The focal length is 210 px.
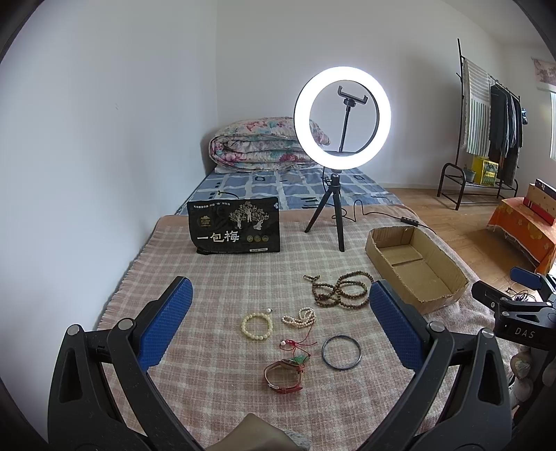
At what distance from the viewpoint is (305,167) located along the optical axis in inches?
52.64

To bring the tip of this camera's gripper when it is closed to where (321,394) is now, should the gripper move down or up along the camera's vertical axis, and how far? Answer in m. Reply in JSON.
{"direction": "down", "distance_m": 0.228}

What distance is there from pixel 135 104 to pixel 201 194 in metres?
0.583

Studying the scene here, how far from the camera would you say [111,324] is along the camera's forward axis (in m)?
0.310

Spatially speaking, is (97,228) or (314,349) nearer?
(314,349)

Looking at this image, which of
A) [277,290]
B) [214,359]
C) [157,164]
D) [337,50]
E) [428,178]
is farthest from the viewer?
[428,178]

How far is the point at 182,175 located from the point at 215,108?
0.851 meters

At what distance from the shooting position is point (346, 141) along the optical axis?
1739 mm

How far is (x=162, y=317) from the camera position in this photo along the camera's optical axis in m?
0.076

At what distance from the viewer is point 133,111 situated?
0.481 meters

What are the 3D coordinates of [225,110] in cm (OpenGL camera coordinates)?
(-43.6, 89.7, -157.3)

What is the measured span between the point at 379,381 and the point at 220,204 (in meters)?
0.503

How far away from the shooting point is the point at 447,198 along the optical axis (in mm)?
1613

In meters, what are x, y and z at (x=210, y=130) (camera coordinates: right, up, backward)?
(-0.485, 0.628, -1.390)

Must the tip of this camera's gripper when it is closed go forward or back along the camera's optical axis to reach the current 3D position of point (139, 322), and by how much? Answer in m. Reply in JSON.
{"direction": "back", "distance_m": 0.064}

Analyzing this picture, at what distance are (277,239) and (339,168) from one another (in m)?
0.238

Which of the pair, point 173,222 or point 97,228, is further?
point 173,222

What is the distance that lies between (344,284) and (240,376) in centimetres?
29.2

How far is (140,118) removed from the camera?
0.527 m

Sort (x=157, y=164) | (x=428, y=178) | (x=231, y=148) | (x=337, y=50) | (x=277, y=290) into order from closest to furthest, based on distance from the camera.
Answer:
(x=277, y=290), (x=157, y=164), (x=231, y=148), (x=337, y=50), (x=428, y=178)

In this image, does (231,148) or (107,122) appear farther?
(231,148)

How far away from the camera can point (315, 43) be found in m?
1.312

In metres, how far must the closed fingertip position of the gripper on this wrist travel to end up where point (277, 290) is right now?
0.331

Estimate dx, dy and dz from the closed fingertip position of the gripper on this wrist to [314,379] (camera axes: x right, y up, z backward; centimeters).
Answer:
(5.6, -21.4, -12.9)

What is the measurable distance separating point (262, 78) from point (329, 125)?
0.689 m

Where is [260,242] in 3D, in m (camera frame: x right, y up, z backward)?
(-0.046, -0.061, -0.545)

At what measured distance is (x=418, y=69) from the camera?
1347 mm
